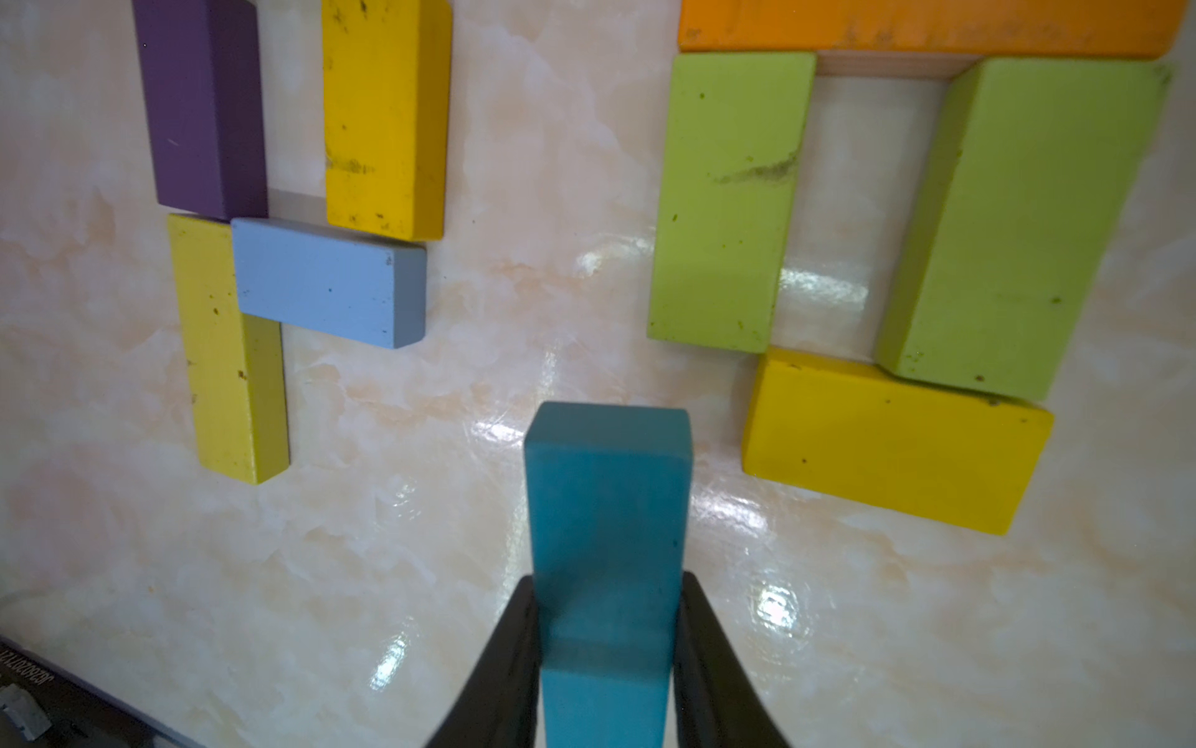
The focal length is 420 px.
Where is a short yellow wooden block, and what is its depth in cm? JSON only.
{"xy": [894, 441], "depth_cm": 10.1}
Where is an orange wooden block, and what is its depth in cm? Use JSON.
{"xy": [907, 26], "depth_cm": 8.4}
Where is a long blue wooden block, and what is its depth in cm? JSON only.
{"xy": [608, 518], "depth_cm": 7.5}
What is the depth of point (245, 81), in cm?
12.9
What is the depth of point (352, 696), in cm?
19.7
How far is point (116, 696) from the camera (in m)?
0.253
